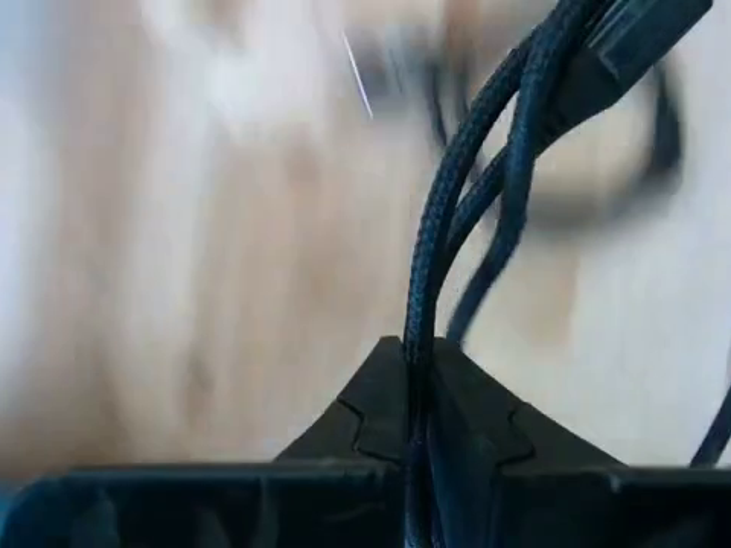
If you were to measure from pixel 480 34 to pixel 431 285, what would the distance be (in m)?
0.186

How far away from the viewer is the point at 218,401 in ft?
0.715

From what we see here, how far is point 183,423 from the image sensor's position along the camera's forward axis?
8.48 inches

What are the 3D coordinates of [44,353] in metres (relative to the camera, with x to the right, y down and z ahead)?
(-0.135, 0.034, 0.206)

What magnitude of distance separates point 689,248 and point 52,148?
307 mm

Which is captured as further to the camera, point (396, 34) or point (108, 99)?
point (396, 34)

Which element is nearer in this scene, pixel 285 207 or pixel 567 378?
pixel 285 207

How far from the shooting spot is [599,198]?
24.7cm

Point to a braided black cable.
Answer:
(483, 183)

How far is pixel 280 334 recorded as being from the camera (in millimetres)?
222

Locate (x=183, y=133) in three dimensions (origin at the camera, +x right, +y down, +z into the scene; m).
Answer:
(-0.079, -0.061, 0.214)

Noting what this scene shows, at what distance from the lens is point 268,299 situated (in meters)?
0.221

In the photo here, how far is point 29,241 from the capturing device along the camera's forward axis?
0.670 ft

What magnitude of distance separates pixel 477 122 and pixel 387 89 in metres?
0.146

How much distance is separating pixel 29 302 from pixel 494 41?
0.239 metres

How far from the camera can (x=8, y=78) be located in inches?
7.96

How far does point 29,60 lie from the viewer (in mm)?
203
